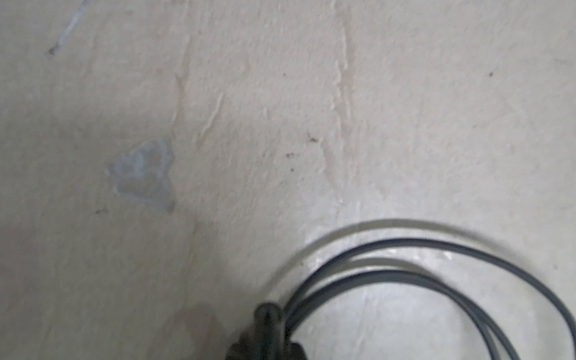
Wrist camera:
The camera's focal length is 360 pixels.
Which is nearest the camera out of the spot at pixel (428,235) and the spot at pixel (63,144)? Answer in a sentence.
That would be the spot at pixel (63,144).

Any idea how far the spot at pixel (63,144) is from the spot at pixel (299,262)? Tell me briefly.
Around 0.06 metres.

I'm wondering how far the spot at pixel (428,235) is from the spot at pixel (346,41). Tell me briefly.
Looks like 0.06 metres.

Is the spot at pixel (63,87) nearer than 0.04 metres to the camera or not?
No.

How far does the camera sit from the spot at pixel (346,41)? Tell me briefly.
0.09 metres from the camera.

